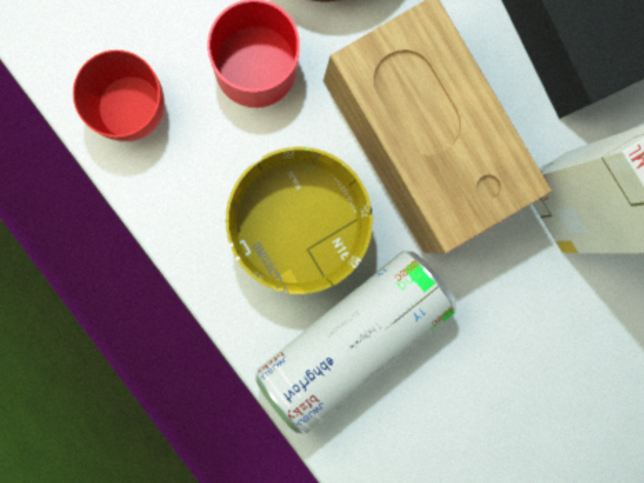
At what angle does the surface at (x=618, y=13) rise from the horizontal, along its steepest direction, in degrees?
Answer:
0
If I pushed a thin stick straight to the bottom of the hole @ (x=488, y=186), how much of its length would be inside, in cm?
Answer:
0.4
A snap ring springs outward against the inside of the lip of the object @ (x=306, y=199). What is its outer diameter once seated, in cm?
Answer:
8.9
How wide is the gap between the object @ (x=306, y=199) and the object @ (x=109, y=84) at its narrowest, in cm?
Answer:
6.6
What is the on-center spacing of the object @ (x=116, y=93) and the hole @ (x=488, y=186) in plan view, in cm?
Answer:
23.7
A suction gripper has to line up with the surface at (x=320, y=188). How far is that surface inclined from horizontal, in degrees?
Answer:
0
